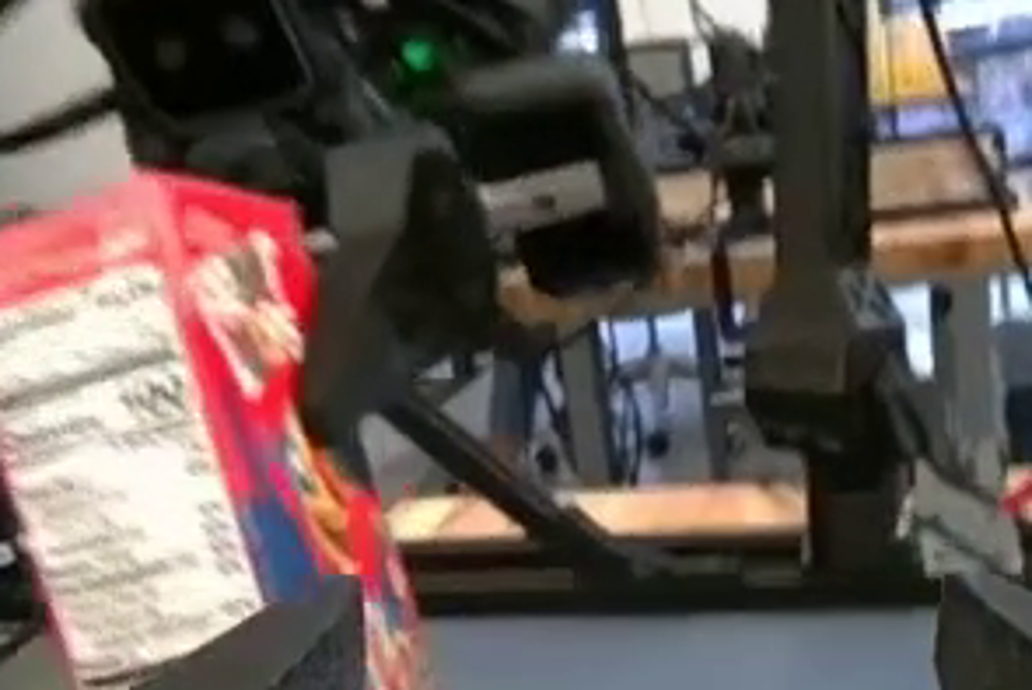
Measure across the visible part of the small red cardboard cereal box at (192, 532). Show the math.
Real size ≈ 5.9 cm
Opposite edges: (40, 585), (351, 477)
Apparent size = √((351 − 40)² + (585 − 477)²) = 329 px
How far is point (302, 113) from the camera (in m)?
0.283
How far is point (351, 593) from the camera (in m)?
0.104
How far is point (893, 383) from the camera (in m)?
0.573
